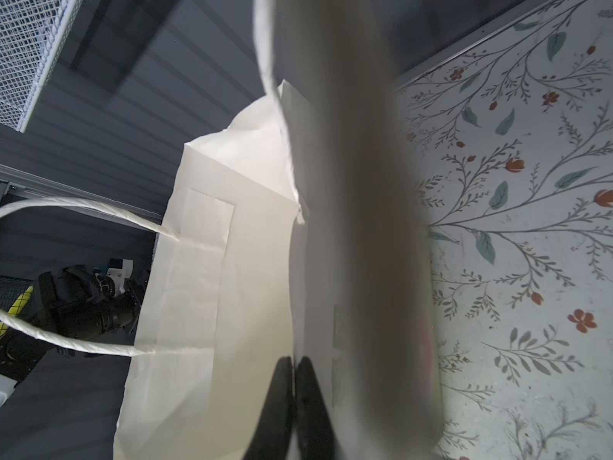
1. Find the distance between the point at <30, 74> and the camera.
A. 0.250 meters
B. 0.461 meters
A
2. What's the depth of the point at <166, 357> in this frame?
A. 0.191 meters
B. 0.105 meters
A
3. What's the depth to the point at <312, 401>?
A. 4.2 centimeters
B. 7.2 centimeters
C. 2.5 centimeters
B
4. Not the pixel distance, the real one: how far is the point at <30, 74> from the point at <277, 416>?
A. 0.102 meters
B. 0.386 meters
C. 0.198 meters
B
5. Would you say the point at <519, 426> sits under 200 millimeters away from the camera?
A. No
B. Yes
A
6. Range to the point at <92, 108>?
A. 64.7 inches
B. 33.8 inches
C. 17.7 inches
C
